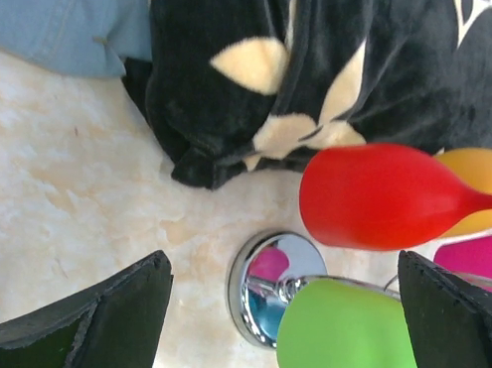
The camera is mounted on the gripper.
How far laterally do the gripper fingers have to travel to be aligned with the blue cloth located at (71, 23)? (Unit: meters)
Best guess: 0.182 m left.
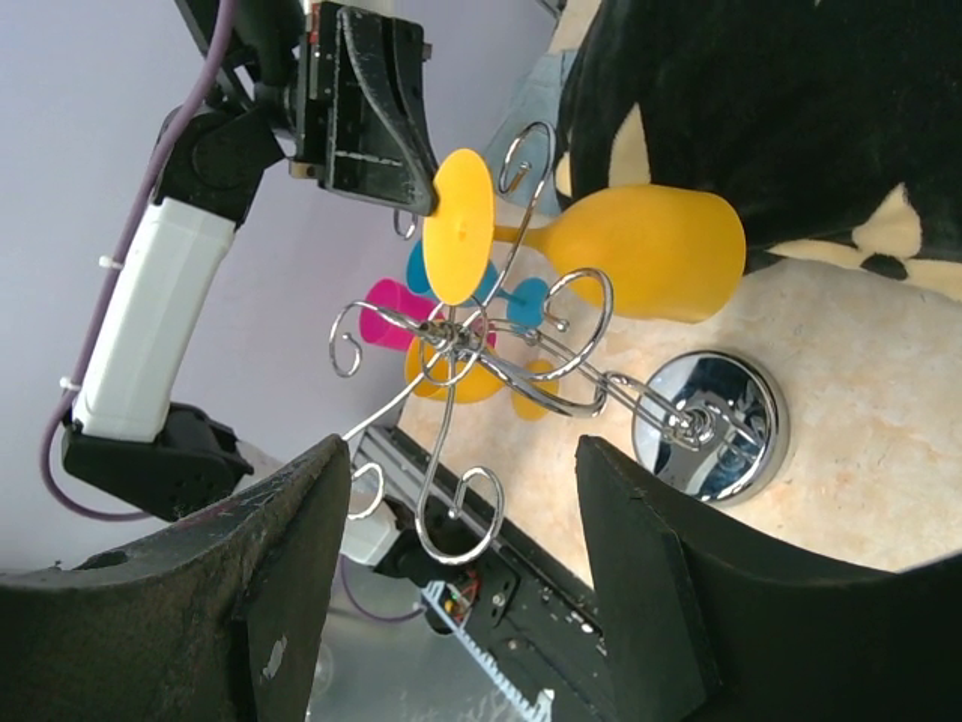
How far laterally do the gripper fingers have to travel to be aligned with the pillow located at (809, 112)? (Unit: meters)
Best guess: 0.209 m right.
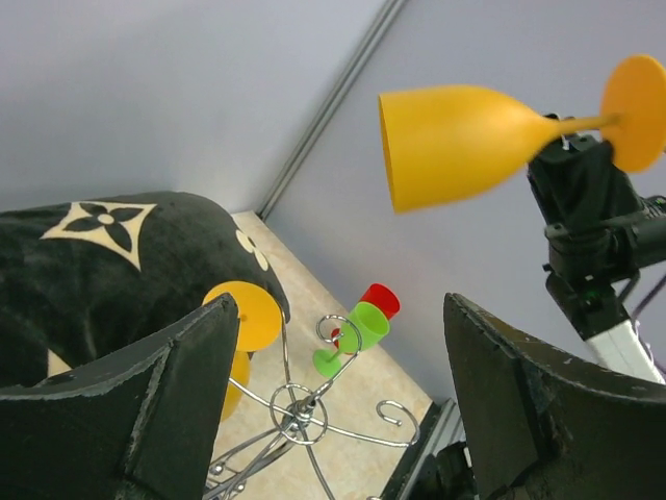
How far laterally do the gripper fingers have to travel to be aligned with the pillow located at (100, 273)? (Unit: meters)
Best guess: 0.286 m left.
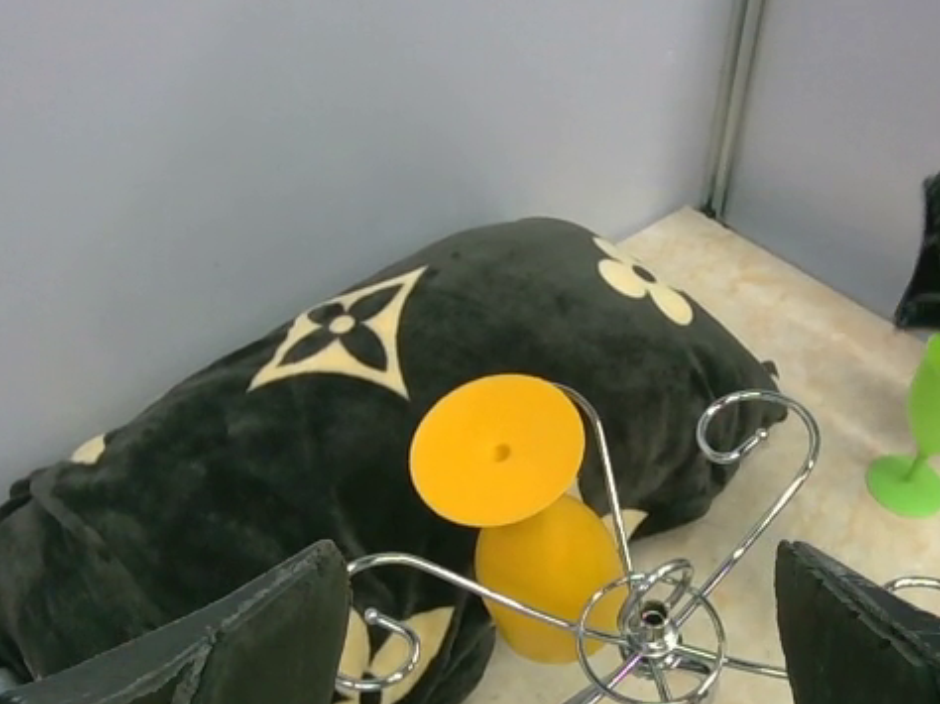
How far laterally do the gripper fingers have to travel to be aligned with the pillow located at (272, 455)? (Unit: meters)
Best guess: 0.188 m left.
